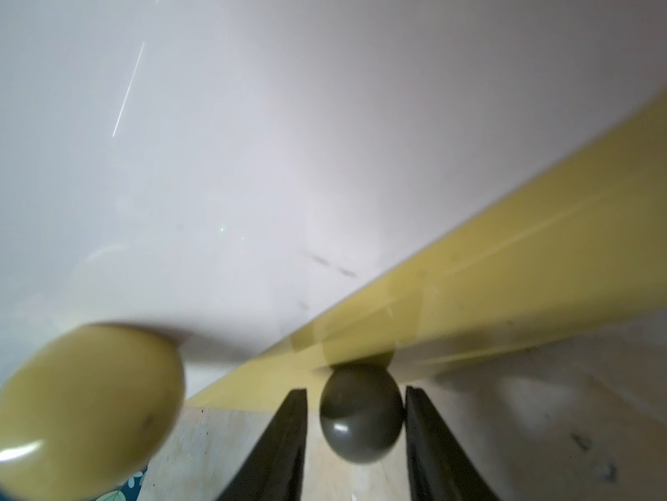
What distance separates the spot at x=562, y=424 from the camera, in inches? 3.2 in.
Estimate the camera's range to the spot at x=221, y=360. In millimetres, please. It's roughly 83 mm from the lens.
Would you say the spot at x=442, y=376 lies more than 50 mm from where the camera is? Yep
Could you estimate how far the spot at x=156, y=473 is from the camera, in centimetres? Close to 38.7 cm.
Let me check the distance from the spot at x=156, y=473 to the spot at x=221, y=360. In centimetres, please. About 43.7 cm, straight-line.
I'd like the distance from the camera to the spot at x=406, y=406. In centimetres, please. 9.3 cm, roughly.
